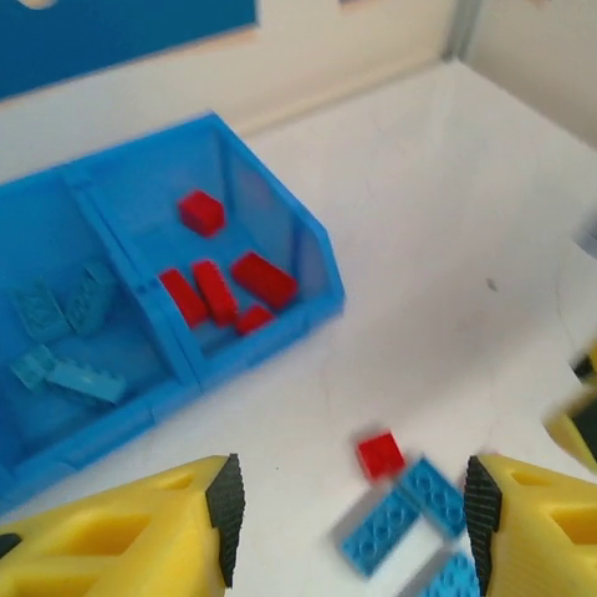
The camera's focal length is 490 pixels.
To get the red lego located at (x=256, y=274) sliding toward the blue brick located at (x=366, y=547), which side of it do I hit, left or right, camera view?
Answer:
left
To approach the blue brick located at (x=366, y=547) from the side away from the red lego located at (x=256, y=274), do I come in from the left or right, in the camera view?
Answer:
right
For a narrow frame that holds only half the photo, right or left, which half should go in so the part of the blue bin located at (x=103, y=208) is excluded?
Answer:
right
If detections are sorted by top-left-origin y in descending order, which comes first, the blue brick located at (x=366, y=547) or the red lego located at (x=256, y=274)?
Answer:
the blue brick
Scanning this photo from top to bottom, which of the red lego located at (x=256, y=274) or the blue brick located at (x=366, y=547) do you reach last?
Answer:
the blue brick
